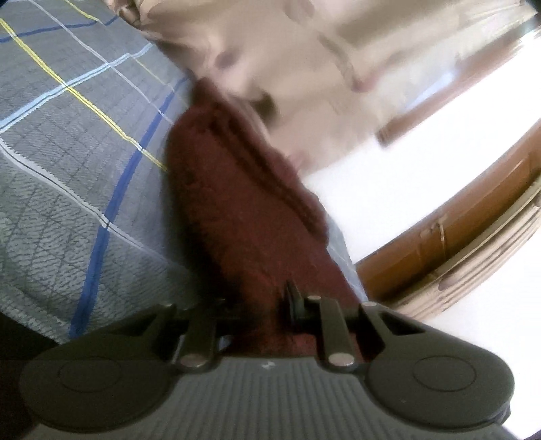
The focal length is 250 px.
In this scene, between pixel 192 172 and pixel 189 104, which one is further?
pixel 189 104

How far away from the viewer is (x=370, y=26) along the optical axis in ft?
1.532

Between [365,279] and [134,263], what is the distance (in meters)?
1.269

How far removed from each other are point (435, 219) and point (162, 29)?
128.3 cm

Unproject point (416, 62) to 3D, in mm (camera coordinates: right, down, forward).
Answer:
(445, -495, 556)

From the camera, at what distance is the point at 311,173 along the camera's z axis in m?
0.824

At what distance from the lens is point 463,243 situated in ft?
3.886

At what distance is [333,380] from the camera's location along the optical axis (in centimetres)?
5.1

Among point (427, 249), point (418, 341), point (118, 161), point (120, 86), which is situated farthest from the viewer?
point (427, 249)

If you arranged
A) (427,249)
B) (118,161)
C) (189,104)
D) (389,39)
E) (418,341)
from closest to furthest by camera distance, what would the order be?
(418,341)
(118,161)
(189,104)
(389,39)
(427,249)

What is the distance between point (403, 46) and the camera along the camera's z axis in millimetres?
513

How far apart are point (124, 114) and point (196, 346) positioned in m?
0.258

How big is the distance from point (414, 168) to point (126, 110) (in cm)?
96.5

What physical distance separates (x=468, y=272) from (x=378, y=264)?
61.8cm

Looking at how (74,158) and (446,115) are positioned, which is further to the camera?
(446,115)

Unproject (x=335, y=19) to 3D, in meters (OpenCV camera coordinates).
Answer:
(0.162, -0.511, 0.457)

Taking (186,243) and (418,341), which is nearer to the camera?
(418,341)

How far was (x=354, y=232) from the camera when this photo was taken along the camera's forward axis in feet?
3.427

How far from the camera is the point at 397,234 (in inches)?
42.28

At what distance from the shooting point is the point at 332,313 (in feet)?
0.286

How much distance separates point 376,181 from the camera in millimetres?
893

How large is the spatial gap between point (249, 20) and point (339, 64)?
0.250 metres

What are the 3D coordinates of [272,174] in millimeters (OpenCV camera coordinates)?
(4, -92, 456)
